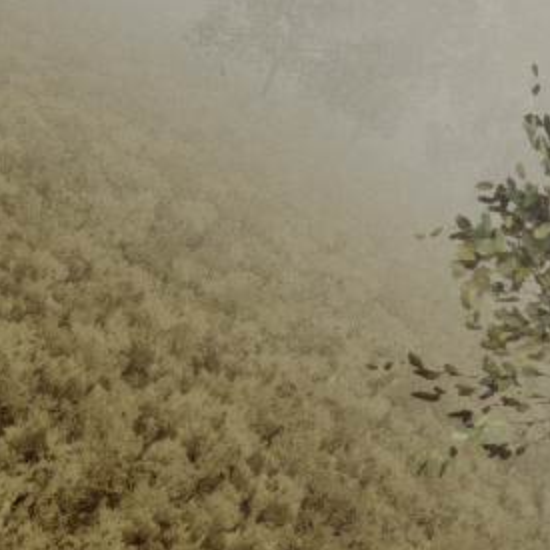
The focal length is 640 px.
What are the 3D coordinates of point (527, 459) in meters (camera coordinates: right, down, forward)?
(3.74, 2.73, 9.74)

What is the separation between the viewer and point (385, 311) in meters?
12.9

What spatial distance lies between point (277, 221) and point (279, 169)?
5935mm

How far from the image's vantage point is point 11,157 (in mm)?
9772

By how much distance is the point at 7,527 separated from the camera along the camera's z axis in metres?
4.43

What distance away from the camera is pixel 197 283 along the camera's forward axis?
10108 mm

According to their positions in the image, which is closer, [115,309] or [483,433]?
[483,433]

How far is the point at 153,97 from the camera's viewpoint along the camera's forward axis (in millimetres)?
18929

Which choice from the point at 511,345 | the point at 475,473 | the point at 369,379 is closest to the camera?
the point at 475,473

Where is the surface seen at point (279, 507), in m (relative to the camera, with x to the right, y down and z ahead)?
(0.03, 2.28, 6.35)

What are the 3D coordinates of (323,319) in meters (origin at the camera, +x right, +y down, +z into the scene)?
(0.79, 0.73, 10.81)

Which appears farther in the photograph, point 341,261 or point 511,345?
point 511,345

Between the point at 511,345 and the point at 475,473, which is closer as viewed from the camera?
the point at 475,473

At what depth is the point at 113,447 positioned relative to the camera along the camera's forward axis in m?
5.43

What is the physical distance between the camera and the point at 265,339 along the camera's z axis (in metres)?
8.80

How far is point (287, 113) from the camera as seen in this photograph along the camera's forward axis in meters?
31.5

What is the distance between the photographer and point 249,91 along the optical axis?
3208 cm

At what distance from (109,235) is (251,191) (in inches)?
255

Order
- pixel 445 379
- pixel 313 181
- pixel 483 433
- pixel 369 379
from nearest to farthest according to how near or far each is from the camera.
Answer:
pixel 483 433 → pixel 369 379 → pixel 445 379 → pixel 313 181

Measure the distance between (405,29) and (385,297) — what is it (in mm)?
28958

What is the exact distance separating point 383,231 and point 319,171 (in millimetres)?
4429

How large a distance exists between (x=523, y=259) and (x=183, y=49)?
31152 mm

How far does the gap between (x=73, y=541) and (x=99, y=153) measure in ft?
28.7
